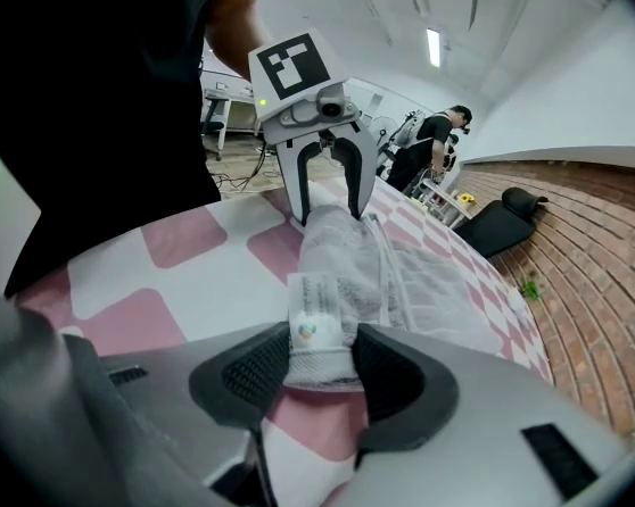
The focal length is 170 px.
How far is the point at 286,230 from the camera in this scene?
7.40 inches

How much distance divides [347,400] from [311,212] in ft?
0.567

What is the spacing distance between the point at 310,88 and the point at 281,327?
19.4cm

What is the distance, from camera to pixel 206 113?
129.3 cm

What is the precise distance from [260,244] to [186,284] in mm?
73

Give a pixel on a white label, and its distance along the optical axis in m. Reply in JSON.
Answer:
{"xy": [312, 316], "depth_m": 0.113}

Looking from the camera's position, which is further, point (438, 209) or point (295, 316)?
point (438, 209)

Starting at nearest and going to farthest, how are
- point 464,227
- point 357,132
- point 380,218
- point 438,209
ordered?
point 357,132 → point 380,218 → point 464,227 → point 438,209

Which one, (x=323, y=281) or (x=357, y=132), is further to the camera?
(x=357, y=132)

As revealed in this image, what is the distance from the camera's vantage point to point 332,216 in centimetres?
16.8

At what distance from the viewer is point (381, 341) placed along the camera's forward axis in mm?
82

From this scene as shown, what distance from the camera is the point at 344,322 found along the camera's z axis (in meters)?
0.112

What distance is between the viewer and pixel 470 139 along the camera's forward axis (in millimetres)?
2427

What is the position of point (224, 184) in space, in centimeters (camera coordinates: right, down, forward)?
(-89.8, -64.8, 147.2)

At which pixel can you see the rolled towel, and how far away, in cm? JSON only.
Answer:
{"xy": [343, 256], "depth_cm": 14.2}

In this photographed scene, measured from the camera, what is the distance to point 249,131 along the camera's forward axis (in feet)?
8.643

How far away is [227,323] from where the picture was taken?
0.342 ft

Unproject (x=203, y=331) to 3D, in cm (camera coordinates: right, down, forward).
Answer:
(-7.3, 5.0, 9.5)

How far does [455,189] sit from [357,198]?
346.5cm
